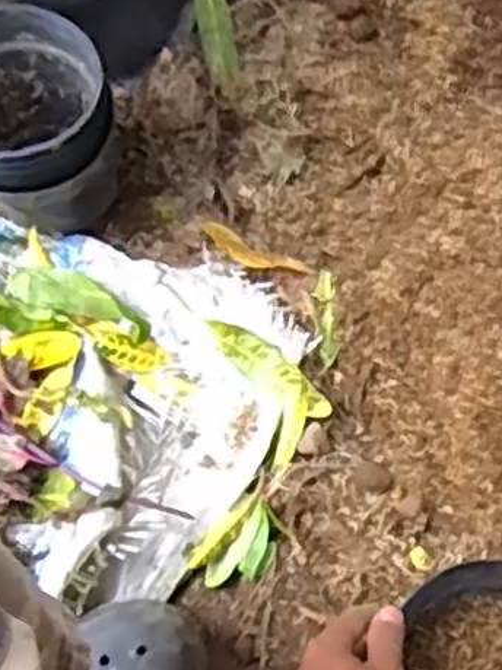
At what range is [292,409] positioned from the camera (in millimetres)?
693

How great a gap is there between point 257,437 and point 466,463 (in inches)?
6.35

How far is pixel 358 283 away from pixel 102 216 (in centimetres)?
21.6

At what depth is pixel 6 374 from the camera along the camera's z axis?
2.253 feet

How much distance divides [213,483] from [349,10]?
1.406 feet

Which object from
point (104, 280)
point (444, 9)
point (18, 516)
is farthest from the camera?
point (444, 9)

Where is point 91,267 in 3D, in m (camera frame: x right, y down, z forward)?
(-0.118, -0.046, 0.726)

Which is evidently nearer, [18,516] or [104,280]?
[18,516]

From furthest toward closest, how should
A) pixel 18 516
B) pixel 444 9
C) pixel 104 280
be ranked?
pixel 444 9
pixel 104 280
pixel 18 516

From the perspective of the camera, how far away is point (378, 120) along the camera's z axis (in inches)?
30.52

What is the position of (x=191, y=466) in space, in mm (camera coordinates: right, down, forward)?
(-44, 102, 691)

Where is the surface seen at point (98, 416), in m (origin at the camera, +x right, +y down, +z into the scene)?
(-0.106, 0.061, 0.657)

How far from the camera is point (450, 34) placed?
0.782 metres

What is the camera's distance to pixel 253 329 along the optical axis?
710 millimetres

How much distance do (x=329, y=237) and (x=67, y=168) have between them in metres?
0.209

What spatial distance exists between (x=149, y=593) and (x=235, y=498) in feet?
0.308

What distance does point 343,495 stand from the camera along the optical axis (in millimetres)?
682

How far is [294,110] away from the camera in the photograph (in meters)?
0.803

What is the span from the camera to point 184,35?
0.799 meters

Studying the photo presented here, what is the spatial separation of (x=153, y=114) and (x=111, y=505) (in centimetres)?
32.1

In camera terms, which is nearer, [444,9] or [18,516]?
[18,516]

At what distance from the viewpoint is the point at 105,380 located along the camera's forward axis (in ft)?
2.260
